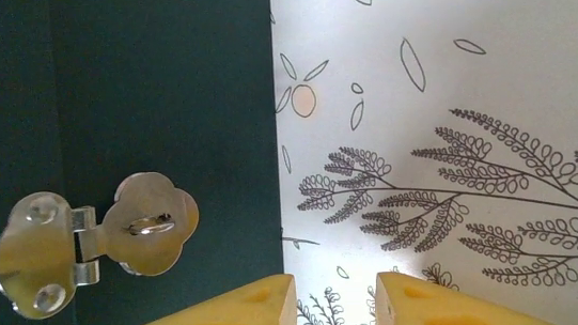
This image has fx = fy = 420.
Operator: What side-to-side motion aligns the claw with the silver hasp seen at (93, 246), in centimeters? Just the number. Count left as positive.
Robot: +4.8
